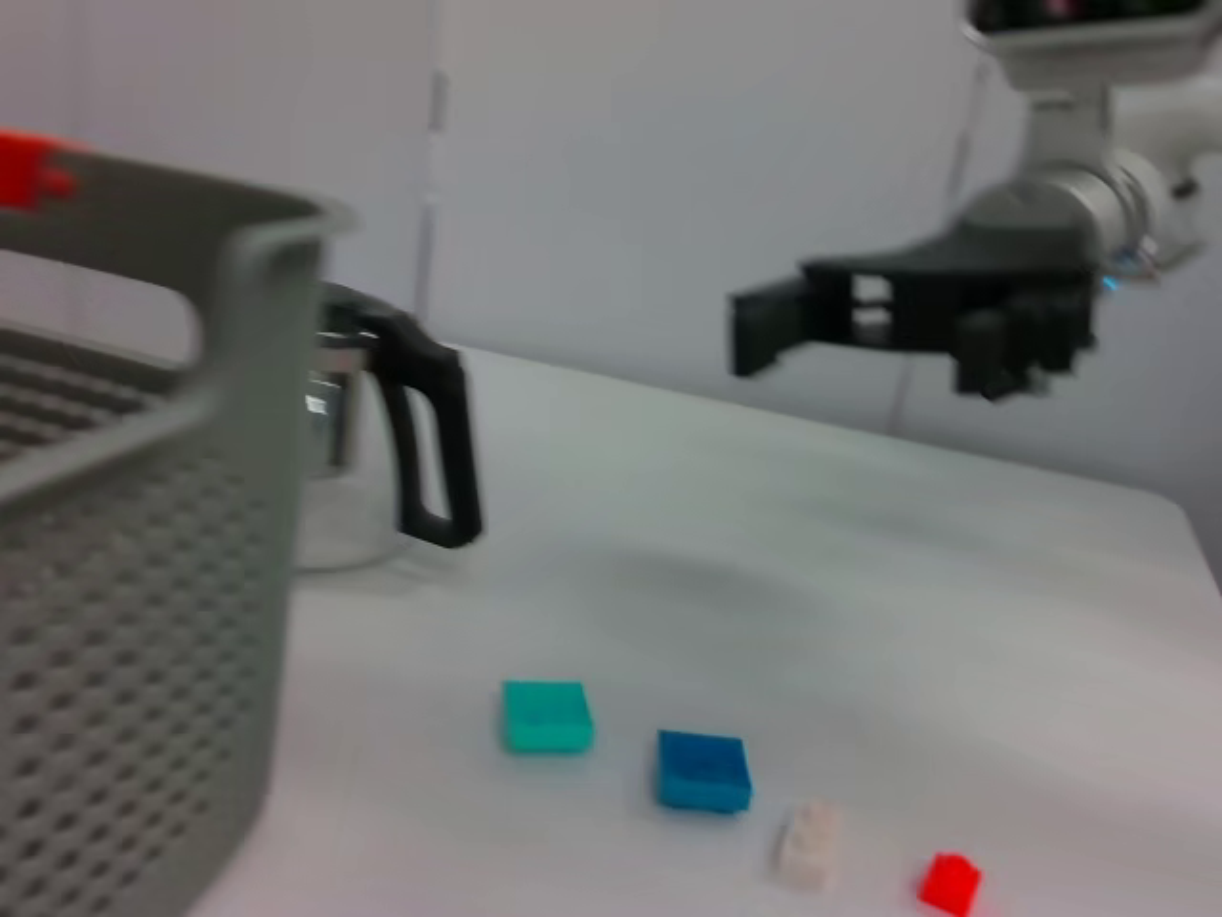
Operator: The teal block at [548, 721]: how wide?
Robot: Just about 32 mm.
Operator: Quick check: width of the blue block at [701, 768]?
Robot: About 32 mm across.
